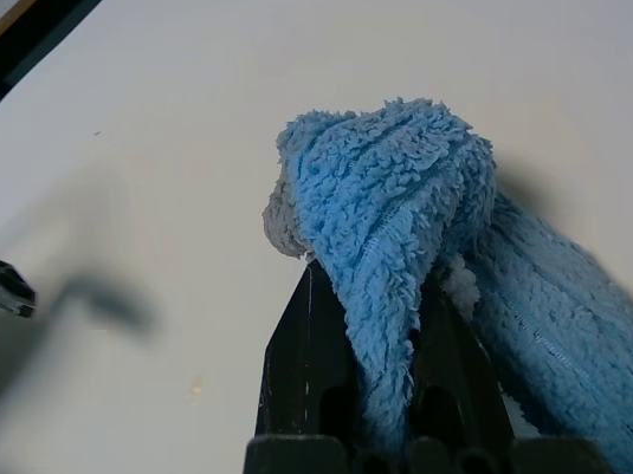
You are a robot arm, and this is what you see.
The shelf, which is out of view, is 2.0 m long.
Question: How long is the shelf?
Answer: 2.0 m

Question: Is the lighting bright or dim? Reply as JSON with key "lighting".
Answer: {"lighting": "dim"}

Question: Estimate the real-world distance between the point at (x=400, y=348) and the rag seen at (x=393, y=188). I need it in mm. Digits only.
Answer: 32

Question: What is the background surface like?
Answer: It is a plain, pale, off-white surface with a few small marks and some shadows.

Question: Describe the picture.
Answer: A black gripper holds a fluffy blue cloth, with a bit of grey fabric beside it, over a pale surface.

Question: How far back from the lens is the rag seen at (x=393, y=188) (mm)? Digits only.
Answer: 96

